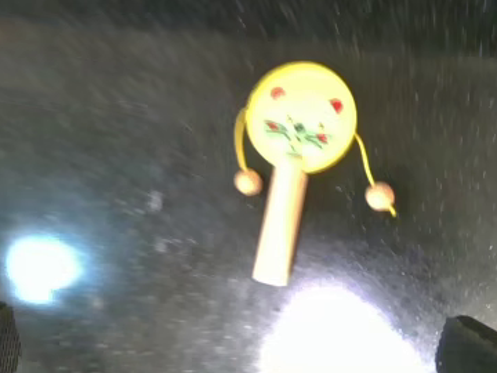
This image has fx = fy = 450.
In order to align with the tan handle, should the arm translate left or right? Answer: right
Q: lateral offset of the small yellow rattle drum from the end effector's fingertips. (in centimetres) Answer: right by 2.4cm
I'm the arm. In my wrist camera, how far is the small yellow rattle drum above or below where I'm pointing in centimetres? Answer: up by 0.4cm
